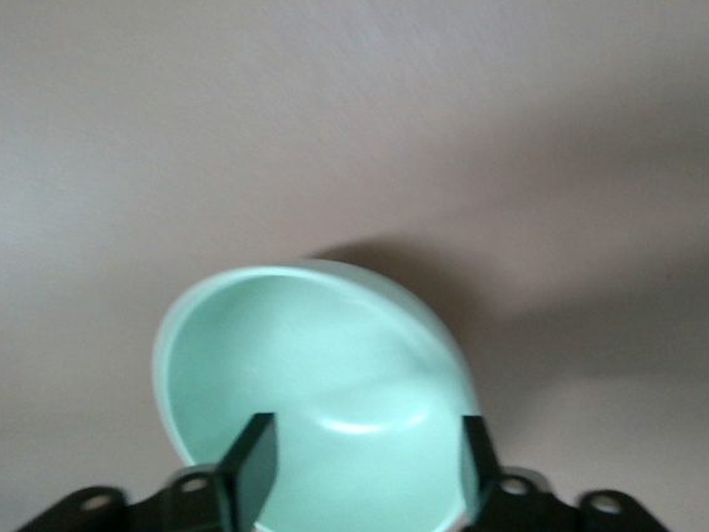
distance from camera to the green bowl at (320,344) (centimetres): 22.9
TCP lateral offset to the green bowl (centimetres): left by 2.8
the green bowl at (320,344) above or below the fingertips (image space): above
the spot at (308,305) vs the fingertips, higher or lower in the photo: higher
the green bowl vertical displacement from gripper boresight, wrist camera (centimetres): up by 1.3
